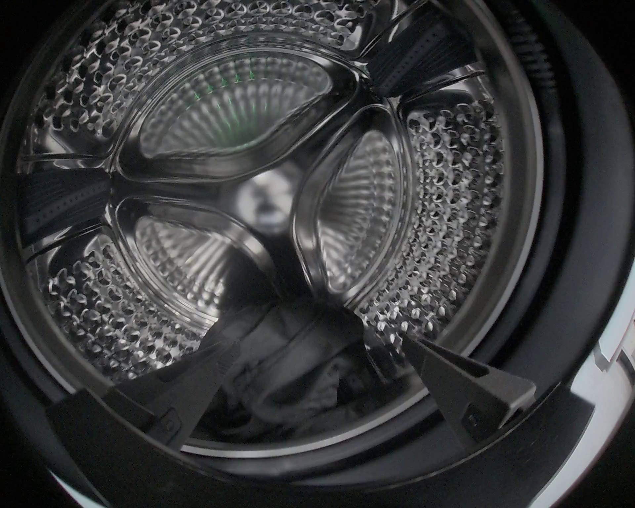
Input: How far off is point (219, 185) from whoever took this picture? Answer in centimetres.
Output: 18.3 cm
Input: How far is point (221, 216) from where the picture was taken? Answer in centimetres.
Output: 19.7 cm
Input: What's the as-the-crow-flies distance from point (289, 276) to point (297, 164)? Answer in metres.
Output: 0.149 m
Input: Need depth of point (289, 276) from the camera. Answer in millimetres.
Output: 240 mm
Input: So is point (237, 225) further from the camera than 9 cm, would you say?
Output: Yes
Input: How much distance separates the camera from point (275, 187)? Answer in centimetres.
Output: 19.5 cm
